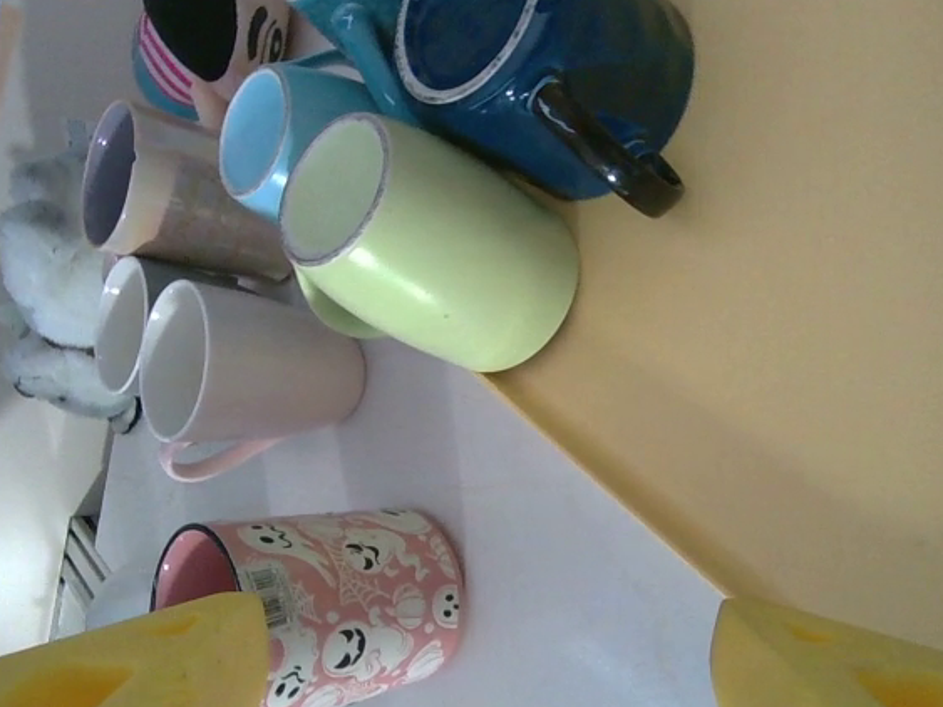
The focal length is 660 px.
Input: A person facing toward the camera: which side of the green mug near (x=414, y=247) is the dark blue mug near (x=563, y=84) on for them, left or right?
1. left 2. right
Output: 1. left
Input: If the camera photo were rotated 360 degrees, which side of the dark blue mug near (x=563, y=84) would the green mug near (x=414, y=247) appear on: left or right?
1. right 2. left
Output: 2. left
